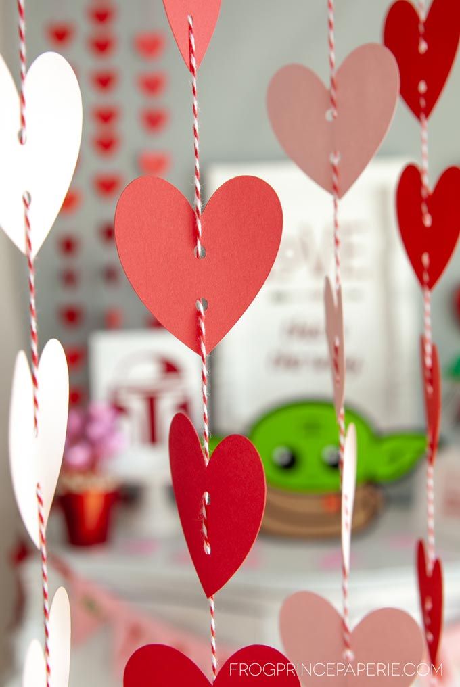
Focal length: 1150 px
Where along the depth axis is the red flower pot, counting from the camera? Reply in plain English.
It's about 1.369 meters away.
In terms of distance from the camera, does the red paper heart seen at [225, 500] exceed the green baby yoda cutout seen at [316, 449]? Yes or no?
No
Assess if pixel [5, 158] is at a larger distance from the camera than pixel [320, 57]. Yes or no?
No
how far away is the white paper heart seen at [49, 435] from the camera in this shot
Reply in plain English.
The camera is 0.420 meters from the white paper heart seen at [49, 435].
